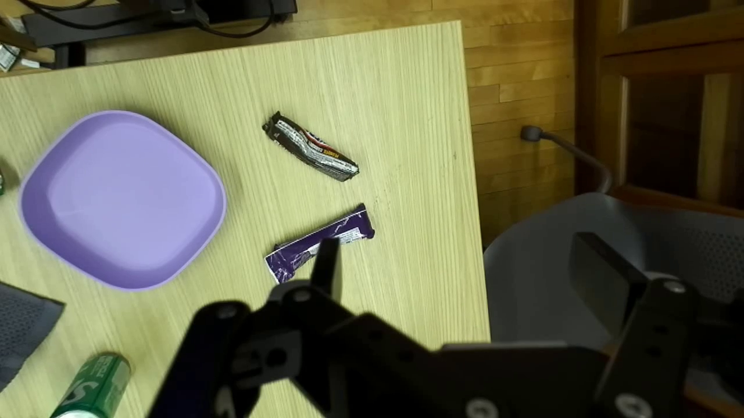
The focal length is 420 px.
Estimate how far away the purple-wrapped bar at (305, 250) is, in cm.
53.7
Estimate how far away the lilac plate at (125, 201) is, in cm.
46.6
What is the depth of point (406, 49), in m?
0.540
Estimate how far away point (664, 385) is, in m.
0.073
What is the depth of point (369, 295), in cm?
60.6
